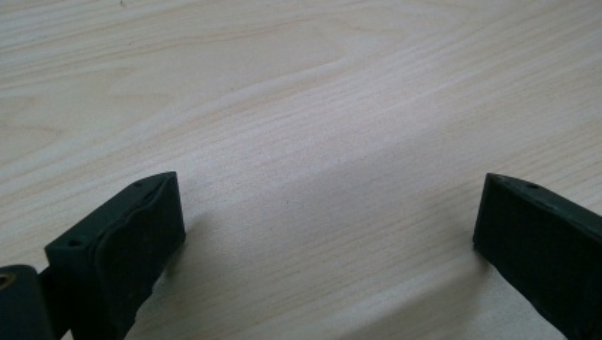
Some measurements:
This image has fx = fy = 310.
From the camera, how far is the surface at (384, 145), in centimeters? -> 11.3 centimeters
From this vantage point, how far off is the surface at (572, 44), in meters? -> 0.136 meters
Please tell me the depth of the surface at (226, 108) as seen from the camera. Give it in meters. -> 0.121 meters
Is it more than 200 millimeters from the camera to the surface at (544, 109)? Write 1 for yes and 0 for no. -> 0
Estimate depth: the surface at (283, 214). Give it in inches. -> 4.0 inches
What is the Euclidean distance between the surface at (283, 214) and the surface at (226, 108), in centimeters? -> 5.0 centimeters
